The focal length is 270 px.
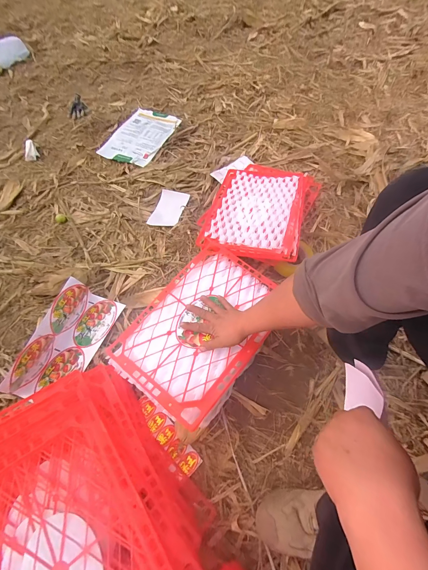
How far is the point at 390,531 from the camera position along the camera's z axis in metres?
0.198

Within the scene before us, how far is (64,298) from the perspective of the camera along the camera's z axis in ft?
2.509

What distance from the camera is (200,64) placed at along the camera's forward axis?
153.4 centimetres

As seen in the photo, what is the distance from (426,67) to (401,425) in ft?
5.565

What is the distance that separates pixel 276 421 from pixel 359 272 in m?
0.509

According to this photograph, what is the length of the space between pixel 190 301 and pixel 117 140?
984 mm

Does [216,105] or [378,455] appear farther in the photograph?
[216,105]

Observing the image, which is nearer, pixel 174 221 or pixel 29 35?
pixel 174 221

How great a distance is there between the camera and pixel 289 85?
140.6 centimetres

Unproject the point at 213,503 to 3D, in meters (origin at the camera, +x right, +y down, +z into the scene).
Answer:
(-0.002, 0.471, 0.575)

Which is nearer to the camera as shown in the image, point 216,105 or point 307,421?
point 307,421

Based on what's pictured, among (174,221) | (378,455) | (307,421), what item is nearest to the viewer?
(378,455)

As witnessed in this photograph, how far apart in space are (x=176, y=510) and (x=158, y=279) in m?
0.594

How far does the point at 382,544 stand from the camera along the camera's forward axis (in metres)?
0.197

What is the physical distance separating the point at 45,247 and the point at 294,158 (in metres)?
1.030

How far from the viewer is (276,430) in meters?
0.657

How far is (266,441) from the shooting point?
64.8 centimetres

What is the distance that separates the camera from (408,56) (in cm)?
140.4

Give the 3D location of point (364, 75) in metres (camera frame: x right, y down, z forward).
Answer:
(0.790, -1.101, 1.404)

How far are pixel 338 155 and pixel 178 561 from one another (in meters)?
1.343

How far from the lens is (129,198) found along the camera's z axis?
1.106m

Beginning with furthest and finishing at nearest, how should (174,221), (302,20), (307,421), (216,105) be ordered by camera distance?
1. (302,20)
2. (216,105)
3. (174,221)
4. (307,421)

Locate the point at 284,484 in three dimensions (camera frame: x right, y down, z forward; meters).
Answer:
(0.160, 0.451, 0.603)
